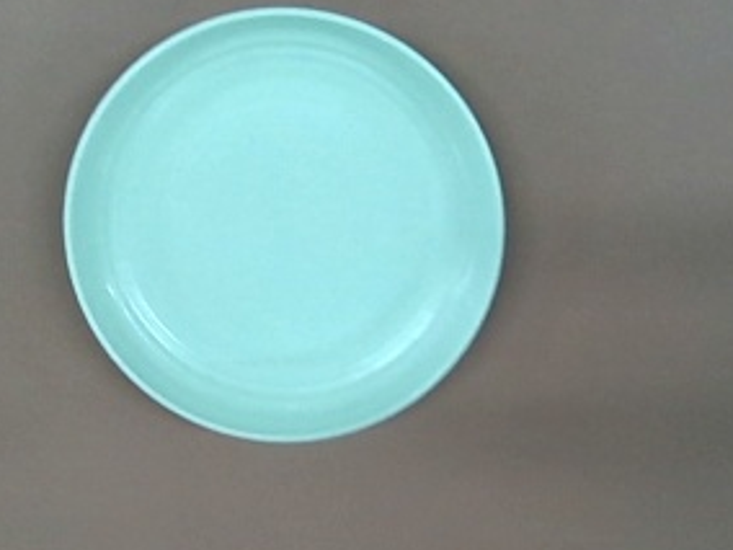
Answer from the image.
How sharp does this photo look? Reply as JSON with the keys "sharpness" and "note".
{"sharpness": "soft", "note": "The picture looks slightly blurry, with little fine detail."}
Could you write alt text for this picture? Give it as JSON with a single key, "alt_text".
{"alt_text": "A round mint-green plate on a plain grayish-brown surface, seen from above."}
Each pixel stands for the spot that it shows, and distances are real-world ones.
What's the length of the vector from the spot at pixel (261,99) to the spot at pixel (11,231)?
13.6 centimetres.
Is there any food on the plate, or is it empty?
The plate is empty.
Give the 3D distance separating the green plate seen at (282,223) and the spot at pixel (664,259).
18.3 centimetres.
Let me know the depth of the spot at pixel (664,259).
48.7 centimetres.
